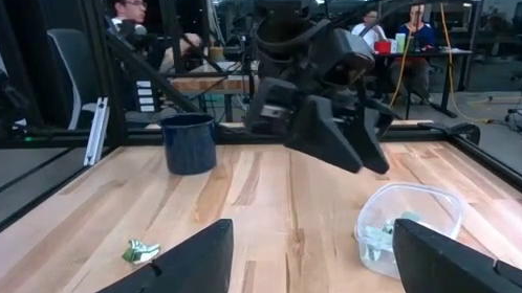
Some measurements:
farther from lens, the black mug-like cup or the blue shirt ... The blue shirt.
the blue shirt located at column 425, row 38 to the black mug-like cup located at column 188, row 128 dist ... 3.6 m.
